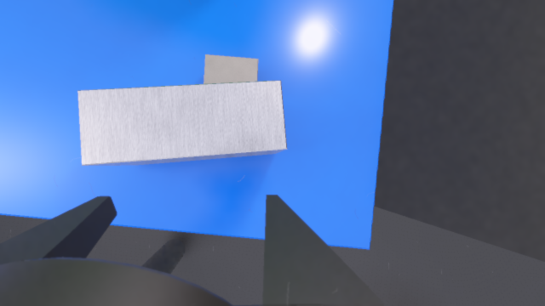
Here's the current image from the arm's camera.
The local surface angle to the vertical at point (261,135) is 90°.
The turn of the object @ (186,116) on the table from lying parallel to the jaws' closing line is 4°.
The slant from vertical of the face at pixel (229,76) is 90°.
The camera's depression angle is 83°.
